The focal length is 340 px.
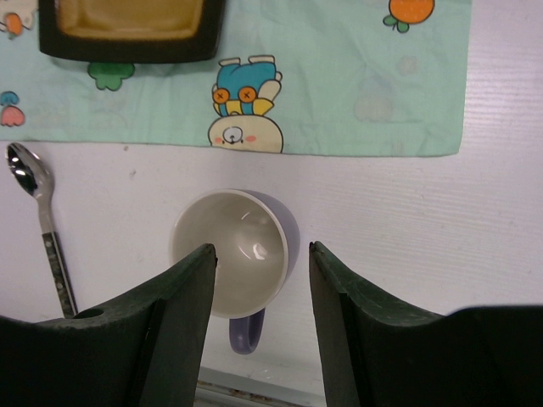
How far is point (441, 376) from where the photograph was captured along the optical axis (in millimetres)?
38

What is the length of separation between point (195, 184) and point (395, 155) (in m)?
0.184

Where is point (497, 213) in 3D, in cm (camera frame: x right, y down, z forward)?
(18.2, 0.6, 26.8)

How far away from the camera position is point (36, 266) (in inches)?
14.46

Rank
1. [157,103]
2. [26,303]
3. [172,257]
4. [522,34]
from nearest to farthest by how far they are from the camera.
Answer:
[172,257] < [522,34] < [157,103] < [26,303]

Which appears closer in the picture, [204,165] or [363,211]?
[363,211]

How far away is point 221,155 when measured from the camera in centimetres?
31.6

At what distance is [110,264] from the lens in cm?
34.7

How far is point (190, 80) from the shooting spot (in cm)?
31.9

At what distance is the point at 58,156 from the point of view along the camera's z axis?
356 millimetres

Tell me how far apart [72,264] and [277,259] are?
22.6 centimetres

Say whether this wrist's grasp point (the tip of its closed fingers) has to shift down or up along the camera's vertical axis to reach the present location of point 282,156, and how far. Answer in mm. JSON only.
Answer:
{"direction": "up", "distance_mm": 64}

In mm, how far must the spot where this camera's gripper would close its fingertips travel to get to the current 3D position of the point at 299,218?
156

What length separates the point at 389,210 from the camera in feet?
0.938

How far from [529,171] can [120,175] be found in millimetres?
368

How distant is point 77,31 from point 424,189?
0.363 meters

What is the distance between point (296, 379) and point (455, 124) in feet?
0.866

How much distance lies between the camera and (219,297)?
0.740 ft

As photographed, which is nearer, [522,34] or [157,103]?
[522,34]

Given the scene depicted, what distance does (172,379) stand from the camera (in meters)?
0.086

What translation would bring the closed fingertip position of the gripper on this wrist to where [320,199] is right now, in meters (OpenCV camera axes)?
(0.047, -0.025, 0.149)

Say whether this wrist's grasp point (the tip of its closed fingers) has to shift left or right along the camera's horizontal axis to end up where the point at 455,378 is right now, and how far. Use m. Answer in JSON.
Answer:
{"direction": "right", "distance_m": 0.025}

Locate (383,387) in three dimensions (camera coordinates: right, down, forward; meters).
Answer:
(0.019, 0.031, 0.057)

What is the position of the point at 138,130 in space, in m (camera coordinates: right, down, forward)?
(-0.134, -0.076, 0.333)

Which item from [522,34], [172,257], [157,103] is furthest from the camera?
[157,103]

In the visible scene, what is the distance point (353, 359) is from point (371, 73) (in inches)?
10.59

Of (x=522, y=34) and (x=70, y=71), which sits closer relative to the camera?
(x=522, y=34)
